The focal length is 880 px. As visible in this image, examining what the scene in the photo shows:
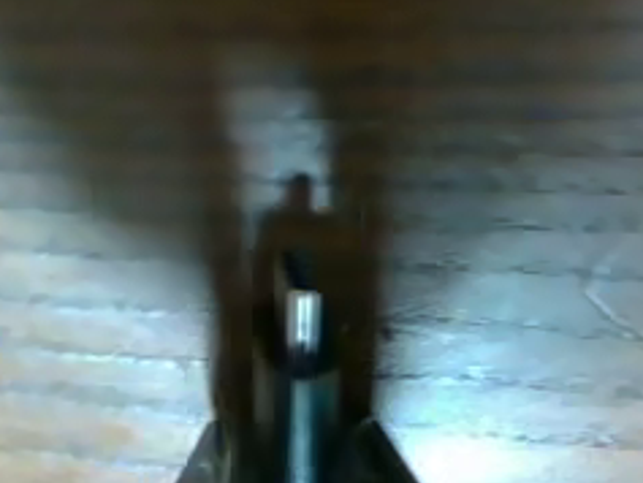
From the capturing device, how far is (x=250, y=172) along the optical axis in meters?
0.073

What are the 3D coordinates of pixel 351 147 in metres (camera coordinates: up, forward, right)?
(0.008, 0.071, 0.002)

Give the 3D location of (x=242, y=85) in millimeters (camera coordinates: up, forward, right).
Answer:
(12, 67, -6)

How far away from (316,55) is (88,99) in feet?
0.061

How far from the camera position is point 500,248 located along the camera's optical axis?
0.078 meters

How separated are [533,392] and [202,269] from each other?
1.42 inches

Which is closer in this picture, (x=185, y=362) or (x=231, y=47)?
(x=231, y=47)

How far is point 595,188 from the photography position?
0.073 metres

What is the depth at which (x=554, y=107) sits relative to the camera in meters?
0.068

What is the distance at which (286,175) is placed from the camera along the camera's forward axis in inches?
2.88

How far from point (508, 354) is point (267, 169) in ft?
0.104

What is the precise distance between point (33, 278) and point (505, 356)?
0.151ft

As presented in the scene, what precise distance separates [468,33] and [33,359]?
5.6 cm

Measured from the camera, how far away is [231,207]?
76mm

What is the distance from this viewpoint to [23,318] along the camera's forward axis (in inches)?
3.41

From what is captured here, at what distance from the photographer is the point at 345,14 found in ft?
0.207

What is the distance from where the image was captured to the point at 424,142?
7.1cm

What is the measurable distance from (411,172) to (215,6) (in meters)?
0.021

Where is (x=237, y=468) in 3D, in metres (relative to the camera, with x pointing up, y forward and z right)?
(-0.022, 0.087, -0.008)
